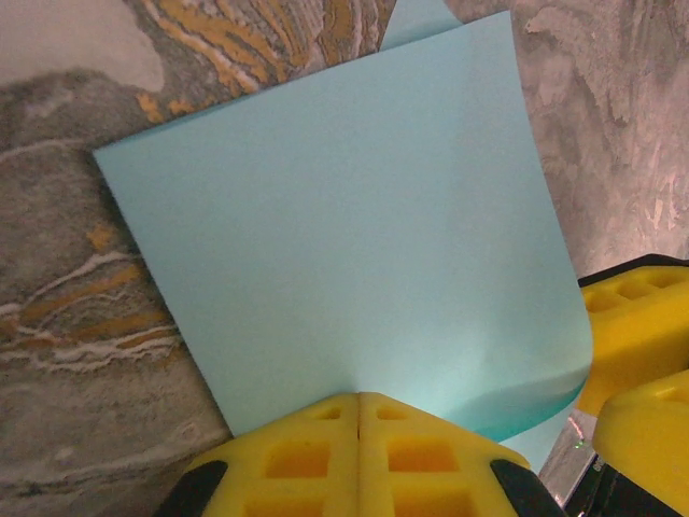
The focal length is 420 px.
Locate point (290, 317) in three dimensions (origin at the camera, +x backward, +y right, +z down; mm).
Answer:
(-73, -10, 10)

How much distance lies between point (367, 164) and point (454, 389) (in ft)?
0.22

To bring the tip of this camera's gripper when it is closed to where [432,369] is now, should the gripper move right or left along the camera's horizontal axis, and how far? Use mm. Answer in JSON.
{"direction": "right", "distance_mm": 19}

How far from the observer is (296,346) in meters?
0.07

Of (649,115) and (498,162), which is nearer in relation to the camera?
(498,162)

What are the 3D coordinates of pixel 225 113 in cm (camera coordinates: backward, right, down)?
(-5.7, -1.7, -2.0)

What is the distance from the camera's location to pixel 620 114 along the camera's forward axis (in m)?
0.19

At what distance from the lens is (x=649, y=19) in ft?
0.60

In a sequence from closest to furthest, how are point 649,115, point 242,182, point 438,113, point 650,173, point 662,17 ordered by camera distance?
point 242,182 → point 438,113 → point 662,17 → point 649,115 → point 650,173

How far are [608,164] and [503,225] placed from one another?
4.72 inches

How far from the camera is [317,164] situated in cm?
6.9

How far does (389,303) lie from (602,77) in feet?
0.45

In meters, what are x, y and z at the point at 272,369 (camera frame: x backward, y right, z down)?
(-0.073, -0.013, 0.019)

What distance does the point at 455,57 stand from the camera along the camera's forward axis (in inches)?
3.42

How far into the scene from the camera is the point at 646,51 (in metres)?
0.19

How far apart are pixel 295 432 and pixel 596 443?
7.0cm

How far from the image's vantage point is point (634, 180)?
0.763 feet

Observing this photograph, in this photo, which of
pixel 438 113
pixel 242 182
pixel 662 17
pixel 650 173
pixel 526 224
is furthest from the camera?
pixel 650 173

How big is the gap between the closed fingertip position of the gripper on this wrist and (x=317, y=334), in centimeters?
2.7

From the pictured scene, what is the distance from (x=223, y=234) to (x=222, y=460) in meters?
0.04

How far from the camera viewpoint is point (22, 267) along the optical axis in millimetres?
46

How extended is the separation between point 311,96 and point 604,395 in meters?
0.12

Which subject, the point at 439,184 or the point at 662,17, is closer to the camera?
the point at 439,184

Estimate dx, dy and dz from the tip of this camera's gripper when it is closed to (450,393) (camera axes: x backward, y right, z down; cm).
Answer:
(-1.8, 2.5, 0.0)

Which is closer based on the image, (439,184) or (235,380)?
(235,380)

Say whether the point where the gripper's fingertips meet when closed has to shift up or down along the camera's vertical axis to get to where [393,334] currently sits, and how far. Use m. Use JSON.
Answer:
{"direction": "up", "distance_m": 0.019}

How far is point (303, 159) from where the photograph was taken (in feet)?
0.22
